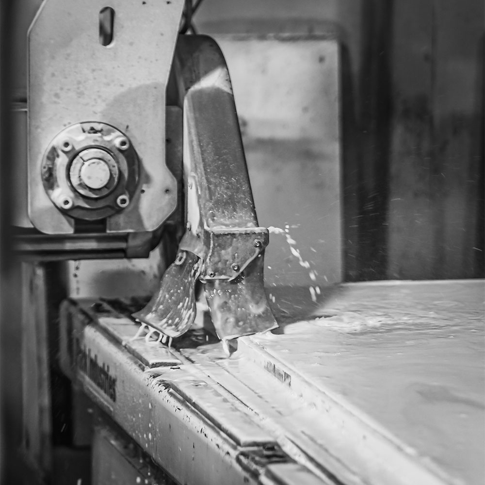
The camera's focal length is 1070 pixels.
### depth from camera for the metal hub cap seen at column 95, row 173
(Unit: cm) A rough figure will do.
Around 127 cm.

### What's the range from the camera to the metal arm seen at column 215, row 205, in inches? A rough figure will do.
The depth is 49 in.

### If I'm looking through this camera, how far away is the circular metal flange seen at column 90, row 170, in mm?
Its depth is about 1269 mm.

